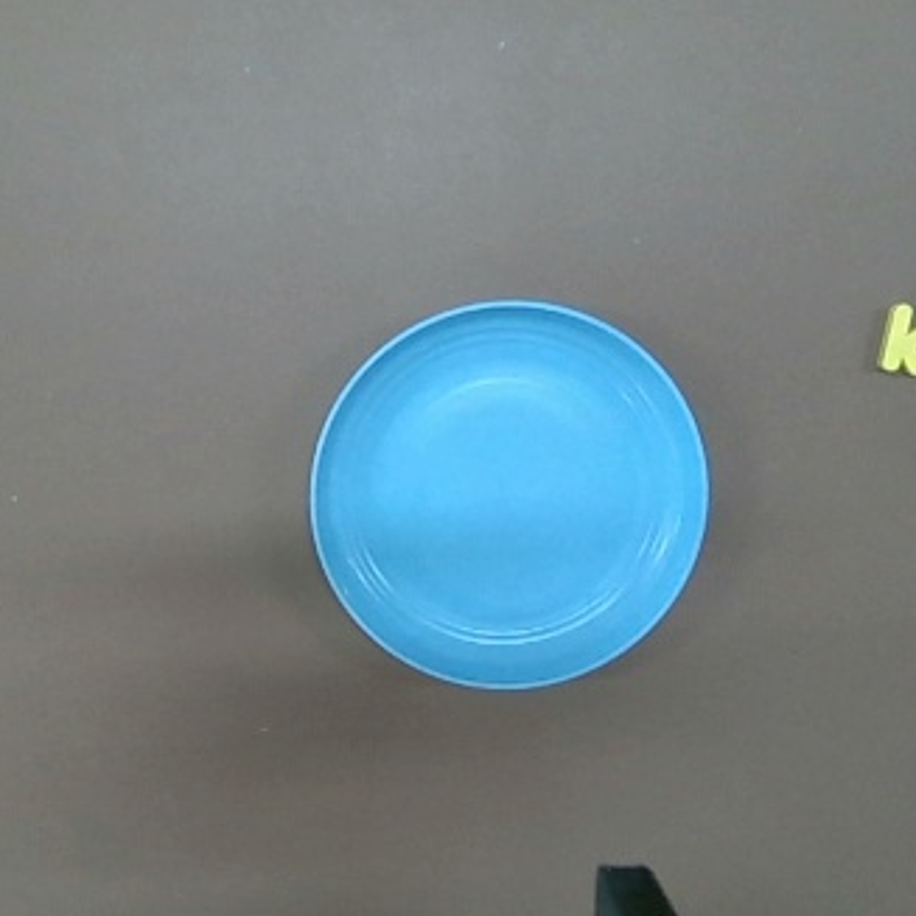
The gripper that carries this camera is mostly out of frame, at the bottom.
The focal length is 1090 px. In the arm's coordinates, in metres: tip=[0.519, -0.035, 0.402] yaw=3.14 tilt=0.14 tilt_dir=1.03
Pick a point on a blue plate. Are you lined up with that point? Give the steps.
Blue plate: at (508, 497)
Spot straight below the gripper: (381, 442)
Error right in the image ≈ 0.065 m
Error up in the image ≈ -0.029 m
Image right, in the arm's axes = (cos(yaw), sin(yaw)) = (cos(3.14), sin(3.14)) = (-1.000, 0.002)
Image up, in the arm's axes = (-sin(yaw), cos(yaw)) = (-0.002, -1.000)
Move = error right × image right + error up × image up = 0.065 × (-1.000, 0.002) + (-0.029) × (-0.002, -1.000) = (-0.065, 0.029) m
Goal = tip + move = (0.519, -0.035) + (-0.065, 0.029) = (0.454, -0.006) m
Distance to move = √((-0.065)² + 0.029²) = 0.071 m
Lined up (within 0.02 m)? 0.071 ≥ 0.02, so no
